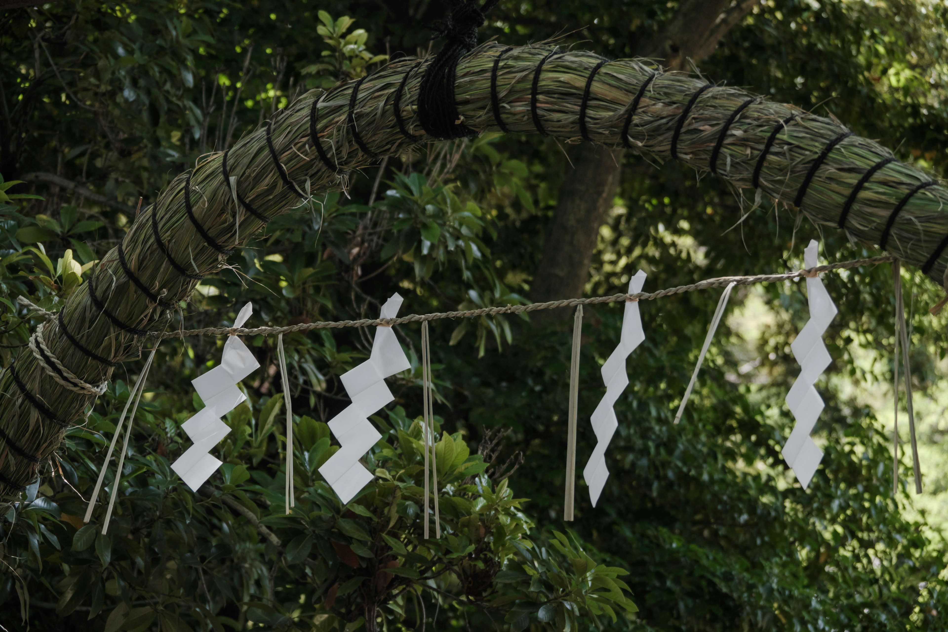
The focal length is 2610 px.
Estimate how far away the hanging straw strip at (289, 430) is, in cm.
475.7
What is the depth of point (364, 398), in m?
4.714
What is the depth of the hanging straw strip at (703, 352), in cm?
448.9
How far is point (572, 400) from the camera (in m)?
4.622
